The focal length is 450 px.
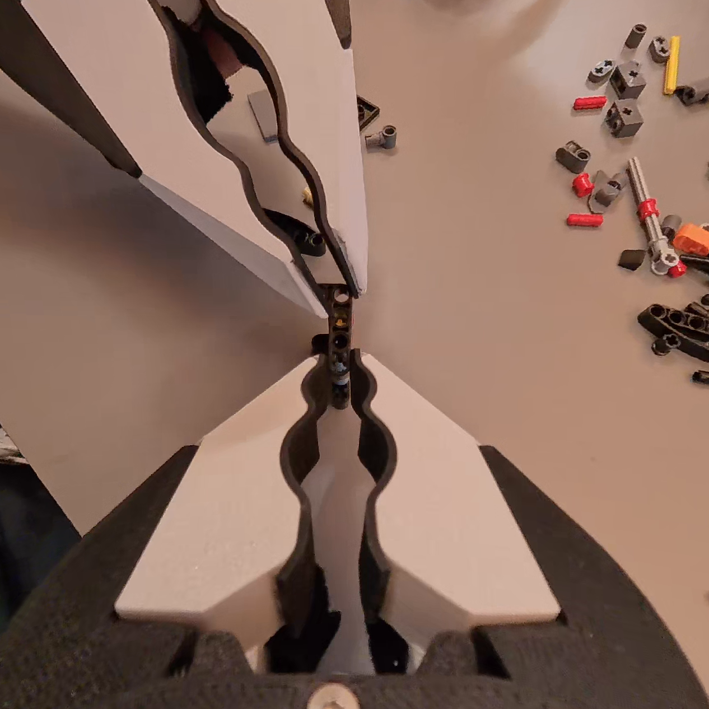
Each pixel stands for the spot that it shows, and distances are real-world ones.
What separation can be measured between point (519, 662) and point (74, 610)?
61 mm

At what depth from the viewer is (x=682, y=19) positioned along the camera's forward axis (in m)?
0.284

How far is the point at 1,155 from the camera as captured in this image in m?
0.240

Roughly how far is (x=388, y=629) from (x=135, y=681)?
12.6cm

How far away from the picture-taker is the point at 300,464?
0.101 meters

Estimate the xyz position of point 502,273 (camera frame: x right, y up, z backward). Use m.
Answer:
(0.067, 0.034, -0.216)

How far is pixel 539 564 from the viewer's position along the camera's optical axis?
0.068m

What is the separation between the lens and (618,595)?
6.4 centimetres

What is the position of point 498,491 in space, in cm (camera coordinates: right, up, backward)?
(2.6, -2.6, -8.2)

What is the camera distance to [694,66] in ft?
0.885

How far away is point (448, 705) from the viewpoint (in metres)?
0.046

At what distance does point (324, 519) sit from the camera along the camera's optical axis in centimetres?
16.9

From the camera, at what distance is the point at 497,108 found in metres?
0.257

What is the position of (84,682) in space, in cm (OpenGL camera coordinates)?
(-3.3, -4.1, -5.0)
